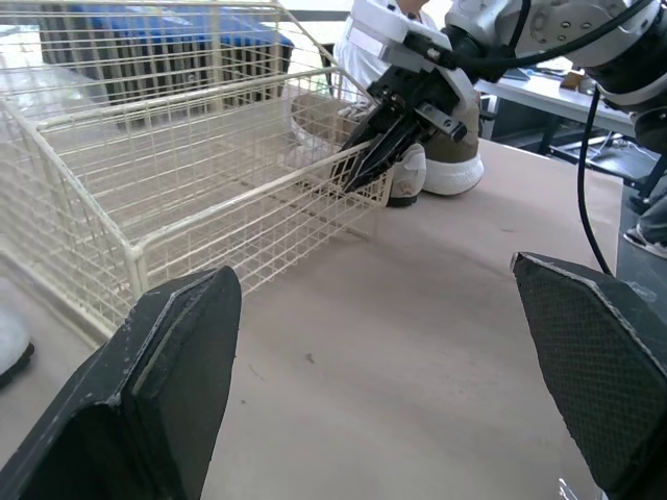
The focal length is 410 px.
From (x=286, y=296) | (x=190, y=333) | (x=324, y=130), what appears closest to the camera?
(x=190, y=333)

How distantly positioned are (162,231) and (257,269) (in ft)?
0.443

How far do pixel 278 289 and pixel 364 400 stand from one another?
116 millimetres

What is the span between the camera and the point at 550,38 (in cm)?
29.3

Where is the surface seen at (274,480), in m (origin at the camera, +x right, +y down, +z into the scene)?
(-0.032, 0.113, 0.199)

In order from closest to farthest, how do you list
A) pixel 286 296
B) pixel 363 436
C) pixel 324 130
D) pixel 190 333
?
pixel 190 333
pixel 363 436
pixel 286 296
pixel 324 130

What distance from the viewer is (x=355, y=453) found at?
216mm

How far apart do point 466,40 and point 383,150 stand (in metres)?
0.100

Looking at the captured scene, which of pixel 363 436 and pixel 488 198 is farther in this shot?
pixel 488 198

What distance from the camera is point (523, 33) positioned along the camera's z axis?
29.6 centimetres

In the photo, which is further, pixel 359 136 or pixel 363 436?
pixel 359 136

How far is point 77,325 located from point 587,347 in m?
0.288

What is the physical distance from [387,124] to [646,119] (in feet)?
0.673

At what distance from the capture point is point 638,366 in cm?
6.0

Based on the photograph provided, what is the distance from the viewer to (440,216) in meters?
0.464

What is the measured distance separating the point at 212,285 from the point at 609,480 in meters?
0.076

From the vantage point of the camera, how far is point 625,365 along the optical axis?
6.2 centimetres

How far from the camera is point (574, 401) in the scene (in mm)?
76

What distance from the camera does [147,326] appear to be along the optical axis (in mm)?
65

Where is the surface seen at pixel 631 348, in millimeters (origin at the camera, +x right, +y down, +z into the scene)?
(44, 15, 61)

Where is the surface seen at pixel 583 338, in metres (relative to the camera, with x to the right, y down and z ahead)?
(0.043, 0.016, 0.073)

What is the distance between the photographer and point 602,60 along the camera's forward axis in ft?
0.979

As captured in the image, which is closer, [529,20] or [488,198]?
[529,20]
